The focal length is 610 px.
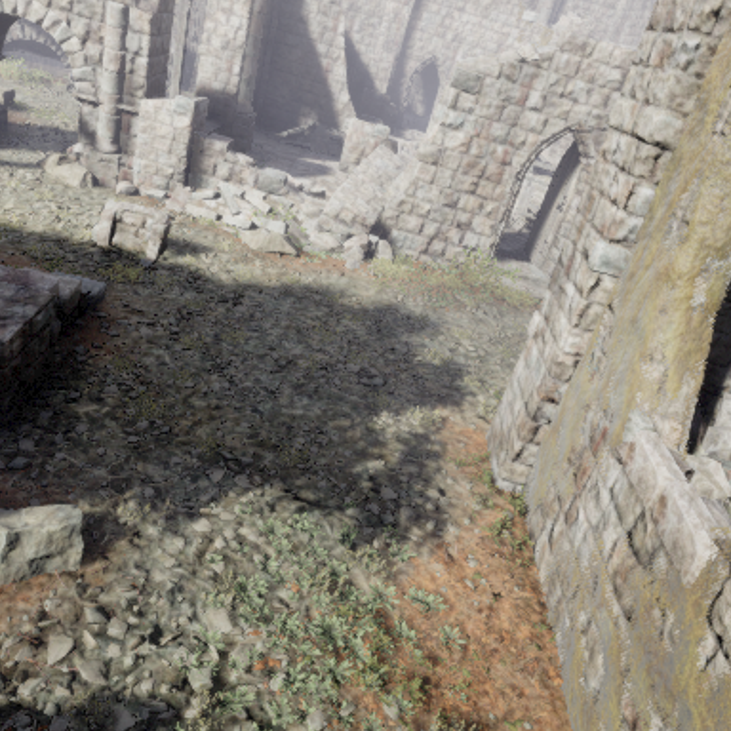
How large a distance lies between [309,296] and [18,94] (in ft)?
52.8

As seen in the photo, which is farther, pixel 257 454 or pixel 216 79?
pixel 216 79

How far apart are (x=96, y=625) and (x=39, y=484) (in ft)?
6.30

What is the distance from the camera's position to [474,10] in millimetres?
30598

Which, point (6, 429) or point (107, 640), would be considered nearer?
point (107, 640)

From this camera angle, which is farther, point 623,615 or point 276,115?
point 276,115

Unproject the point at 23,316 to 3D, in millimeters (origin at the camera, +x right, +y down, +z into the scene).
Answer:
(-3958, -583, 7044)

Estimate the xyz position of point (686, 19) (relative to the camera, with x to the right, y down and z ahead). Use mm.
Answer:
(3233, -3494, 5915)

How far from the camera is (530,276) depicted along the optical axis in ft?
54.9

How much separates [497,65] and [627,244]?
9.48m

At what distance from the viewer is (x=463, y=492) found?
8192mm

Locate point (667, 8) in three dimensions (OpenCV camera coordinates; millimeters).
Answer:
(3277, -3889, 6366)

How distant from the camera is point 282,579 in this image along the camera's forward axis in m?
6.22

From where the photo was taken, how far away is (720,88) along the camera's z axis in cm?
563

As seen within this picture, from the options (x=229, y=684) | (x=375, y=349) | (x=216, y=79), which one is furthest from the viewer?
(x=216, y=79)

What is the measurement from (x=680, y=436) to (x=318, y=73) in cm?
2196

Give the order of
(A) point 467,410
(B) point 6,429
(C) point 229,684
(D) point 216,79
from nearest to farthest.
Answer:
(C) point 229,684 → (B) point 6,429 → (A) point 467,410 → (D) point 216,79

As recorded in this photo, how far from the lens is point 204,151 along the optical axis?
15569 mm

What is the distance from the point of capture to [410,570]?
22.2 ft

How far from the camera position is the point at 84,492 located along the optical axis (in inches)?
261

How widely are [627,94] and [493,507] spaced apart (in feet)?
17.4

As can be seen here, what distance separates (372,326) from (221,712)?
8058mm

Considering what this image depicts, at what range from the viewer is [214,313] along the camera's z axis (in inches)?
429
